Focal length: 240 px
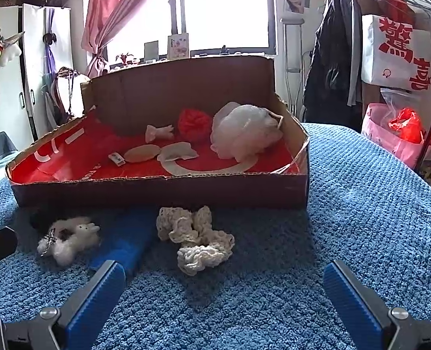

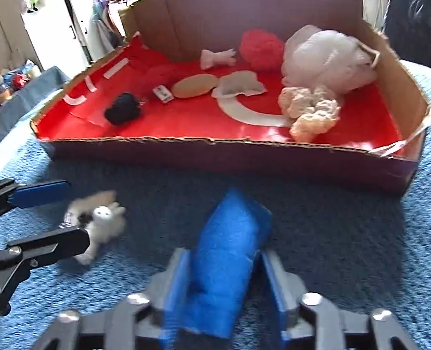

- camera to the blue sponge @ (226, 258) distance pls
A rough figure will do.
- Approximately 106 mm
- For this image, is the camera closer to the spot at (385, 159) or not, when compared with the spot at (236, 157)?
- Yes
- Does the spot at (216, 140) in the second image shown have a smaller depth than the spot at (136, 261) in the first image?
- Yes
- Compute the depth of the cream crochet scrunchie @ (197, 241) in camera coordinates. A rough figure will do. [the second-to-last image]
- Approximately 173 mm
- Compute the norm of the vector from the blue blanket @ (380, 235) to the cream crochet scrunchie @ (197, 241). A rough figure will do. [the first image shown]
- Approximately 156 mm
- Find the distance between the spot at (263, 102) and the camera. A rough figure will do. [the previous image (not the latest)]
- Approximately 417 mm
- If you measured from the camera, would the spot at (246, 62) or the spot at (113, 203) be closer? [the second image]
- The spot at (113, 203)
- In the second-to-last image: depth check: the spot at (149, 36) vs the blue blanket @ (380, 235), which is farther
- The spot at (149, 36)
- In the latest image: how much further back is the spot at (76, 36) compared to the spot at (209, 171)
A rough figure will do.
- Approximately 1164 mm
